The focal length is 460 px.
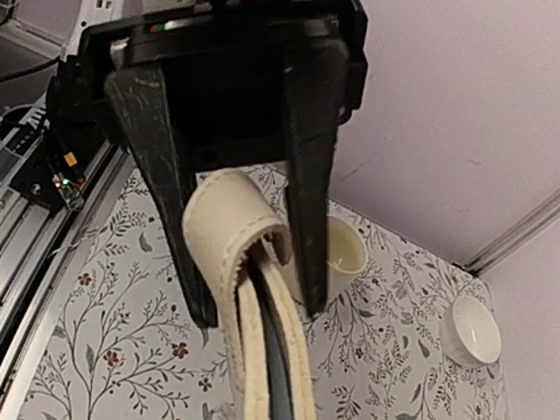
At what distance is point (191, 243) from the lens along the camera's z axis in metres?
0.105

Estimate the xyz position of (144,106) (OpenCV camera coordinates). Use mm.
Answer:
(-40, -31, 127)

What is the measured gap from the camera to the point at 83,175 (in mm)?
522

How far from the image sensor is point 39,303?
0.419m

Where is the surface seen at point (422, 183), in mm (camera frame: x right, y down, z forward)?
(256, -49, 795)

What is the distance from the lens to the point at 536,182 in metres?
0.750

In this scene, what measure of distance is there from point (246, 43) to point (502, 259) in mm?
870

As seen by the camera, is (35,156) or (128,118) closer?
(128,118)

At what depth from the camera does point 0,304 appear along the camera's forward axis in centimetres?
39.2

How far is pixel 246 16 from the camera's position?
0.468 ft

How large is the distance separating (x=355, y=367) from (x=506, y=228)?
1.566ft

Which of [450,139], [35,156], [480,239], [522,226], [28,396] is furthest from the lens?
[480,239]

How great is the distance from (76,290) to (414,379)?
47.0 cm

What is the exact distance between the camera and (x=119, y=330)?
0.445 m

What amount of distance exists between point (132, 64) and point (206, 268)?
0.239 ft

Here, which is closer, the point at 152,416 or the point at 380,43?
the point at 152,416

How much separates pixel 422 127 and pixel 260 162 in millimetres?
594

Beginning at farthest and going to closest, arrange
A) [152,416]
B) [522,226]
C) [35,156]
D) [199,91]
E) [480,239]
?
[480,239] → [522,226] → [35,156] → [152,416] → [199,91]

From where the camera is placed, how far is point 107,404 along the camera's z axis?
39.1cm

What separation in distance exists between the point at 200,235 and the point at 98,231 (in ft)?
1.476

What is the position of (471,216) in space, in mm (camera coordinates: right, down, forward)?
(370, 11, 829)

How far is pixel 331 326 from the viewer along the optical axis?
595 mm

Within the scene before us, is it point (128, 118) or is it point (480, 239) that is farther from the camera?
point (480, 239)
